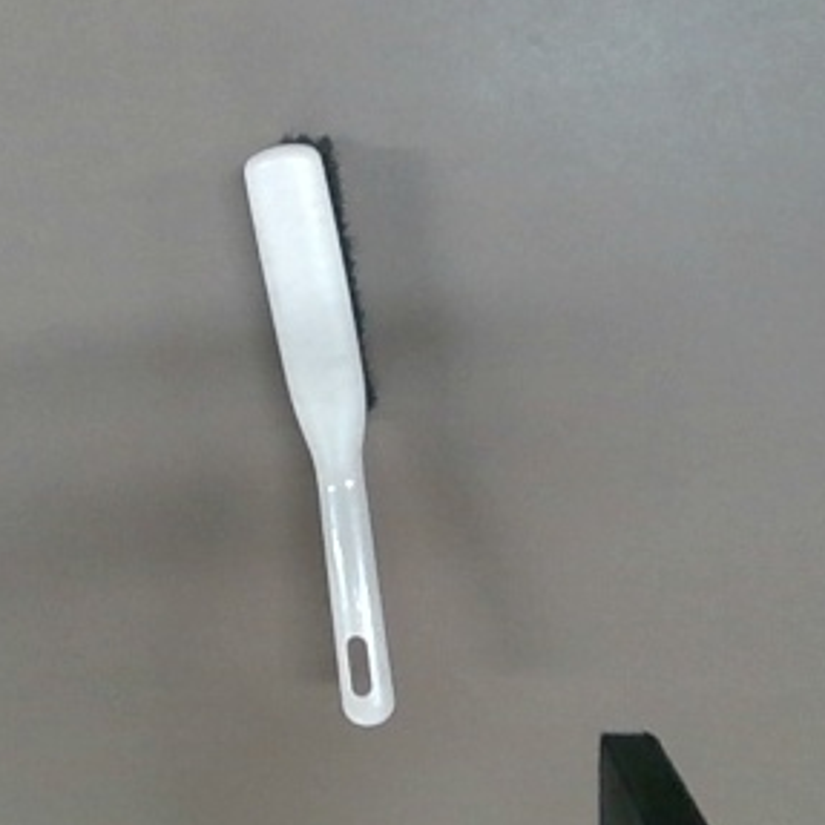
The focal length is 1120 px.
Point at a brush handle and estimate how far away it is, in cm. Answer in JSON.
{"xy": [369, 697], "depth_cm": 52.3}
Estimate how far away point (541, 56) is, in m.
0.542
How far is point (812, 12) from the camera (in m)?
0.524
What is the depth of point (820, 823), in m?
0.593
